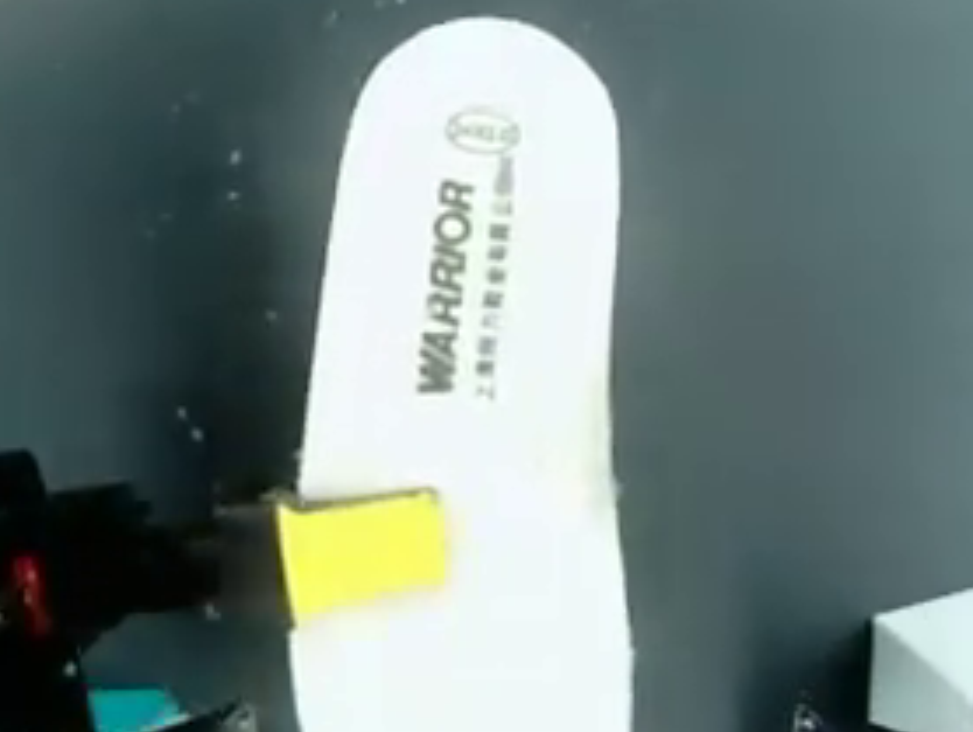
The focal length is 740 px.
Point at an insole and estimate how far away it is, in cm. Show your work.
Position in the image: (470, 520)
Opposite edges: (297, 485), (609, 476)
Apparent size = √((609 − 297)² + (485 − 476)²) = 312 px
Physical size ≈ 7.3 cm
Depth = focal length × physical size ÷ apparent size = 740 × 7.3 ÷ 312 = 17.3 cm
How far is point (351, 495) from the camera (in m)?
0.165
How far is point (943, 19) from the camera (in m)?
0.311
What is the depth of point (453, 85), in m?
0.160
